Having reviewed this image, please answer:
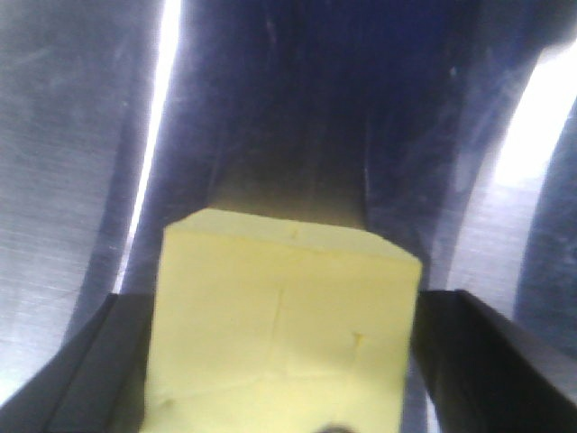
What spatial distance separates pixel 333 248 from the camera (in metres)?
0.102

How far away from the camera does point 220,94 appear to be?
0.157 meters

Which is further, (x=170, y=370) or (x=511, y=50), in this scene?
(x=511, y=50)

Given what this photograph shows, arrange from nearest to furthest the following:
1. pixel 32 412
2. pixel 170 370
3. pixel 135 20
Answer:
pixel 32 412 → pixel 170 370 → pixel 135 20

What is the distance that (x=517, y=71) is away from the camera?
16.0 cm

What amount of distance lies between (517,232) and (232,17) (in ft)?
0.417

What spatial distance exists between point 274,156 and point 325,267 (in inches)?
2.77

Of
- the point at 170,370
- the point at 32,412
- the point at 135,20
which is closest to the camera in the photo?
the point at 32,412

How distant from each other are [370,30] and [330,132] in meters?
0.038

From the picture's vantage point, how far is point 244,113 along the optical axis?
15.7 cm

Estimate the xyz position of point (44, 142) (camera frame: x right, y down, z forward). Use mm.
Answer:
(-84, -20, 156)

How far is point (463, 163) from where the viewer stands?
0.527 ft

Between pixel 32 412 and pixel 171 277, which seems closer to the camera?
pixel 32 412

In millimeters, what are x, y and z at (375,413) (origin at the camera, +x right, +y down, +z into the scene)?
(19, 45, 95)

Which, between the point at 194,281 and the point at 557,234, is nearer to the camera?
the point at 194,281

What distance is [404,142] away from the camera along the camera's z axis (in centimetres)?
16.0

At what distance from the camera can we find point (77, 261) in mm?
158

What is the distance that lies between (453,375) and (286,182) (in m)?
0.092

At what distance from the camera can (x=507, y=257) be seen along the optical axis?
16.2 centimetres

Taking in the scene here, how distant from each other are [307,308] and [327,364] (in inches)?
0.49

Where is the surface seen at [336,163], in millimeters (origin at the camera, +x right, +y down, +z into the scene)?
(18, -13, 159)

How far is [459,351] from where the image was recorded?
8.4 cm

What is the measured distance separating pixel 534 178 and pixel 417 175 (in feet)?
0.138
